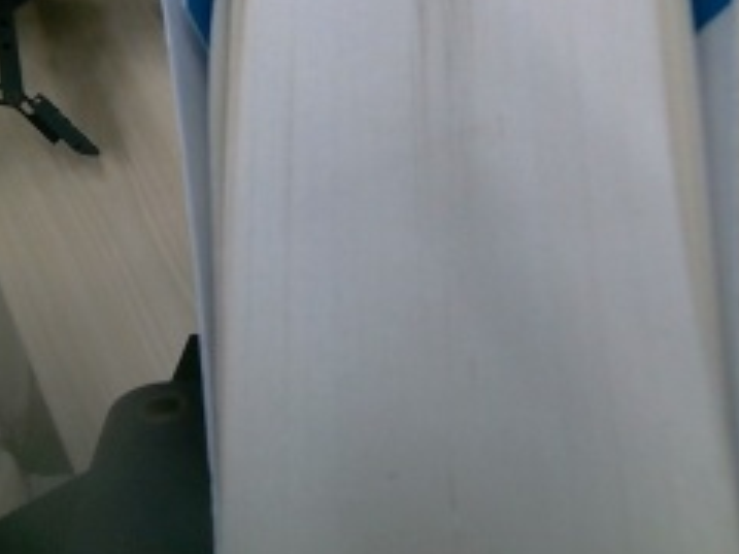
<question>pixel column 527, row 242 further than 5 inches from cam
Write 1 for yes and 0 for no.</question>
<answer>0</answer>
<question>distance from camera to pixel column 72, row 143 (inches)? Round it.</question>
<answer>Close to 13 inches.</answer>
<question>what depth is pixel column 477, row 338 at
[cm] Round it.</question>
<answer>Depth: 6 centimeters.</answer>
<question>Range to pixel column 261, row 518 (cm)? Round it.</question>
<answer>Maybe 6 centimeters.</answer>
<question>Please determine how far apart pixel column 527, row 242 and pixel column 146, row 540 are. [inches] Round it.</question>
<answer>I get 2 inches.</answer>
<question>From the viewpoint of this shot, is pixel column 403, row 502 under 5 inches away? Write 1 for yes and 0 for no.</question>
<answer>1</answer>
